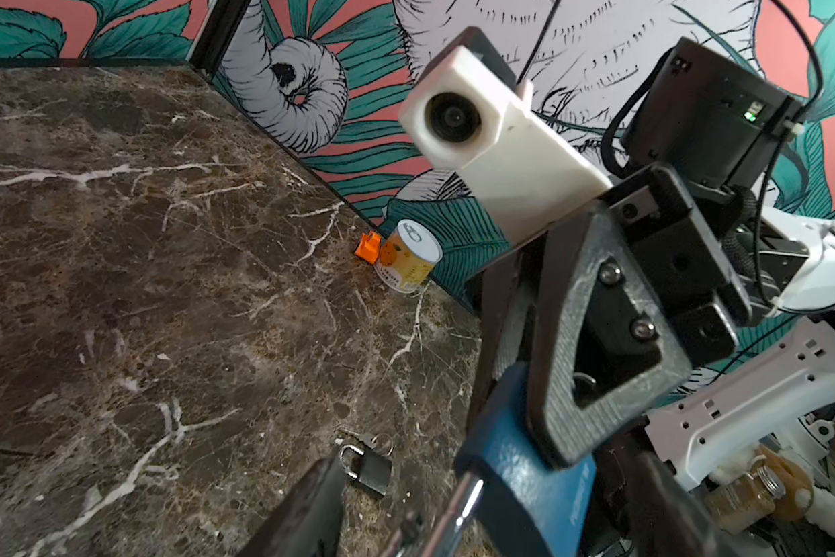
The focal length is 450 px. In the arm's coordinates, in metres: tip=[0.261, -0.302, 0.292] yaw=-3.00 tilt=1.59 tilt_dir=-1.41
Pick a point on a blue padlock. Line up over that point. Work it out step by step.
Blue padlock: pixel (523, 502)
Going straight down, the gripper lands at: (464, 495)
Offset right in the picture ~ 0.015 m
Offset up in the picture ~ 0.003 m
Picture right, in the arm's axes = (cos(yaw), sin(yaw)) = (cos(-3.00), sin(-3.00)) = (-0.990, -0.141)
Picture up, in the arm's axes = (-sin(yaw), cos(yaw)) = (0.141, -0.990)
Move = offset right * picture right + offset up * picture up = 0.015 * (-0.990, -0.141) + 0.003 * (0.141, -0.990) = (-0.014, -0.005) m
Target = tip + move = (0.261, -0.302) + (-0.014, -0.005) = (0.247, -0.307) m
Distance to move = sqrt((-0.014)**2 + (-0.005)**2) = 0.015 m
Lined up to begin with (within 0.02 m)? 0.015 < 0.02, so yes
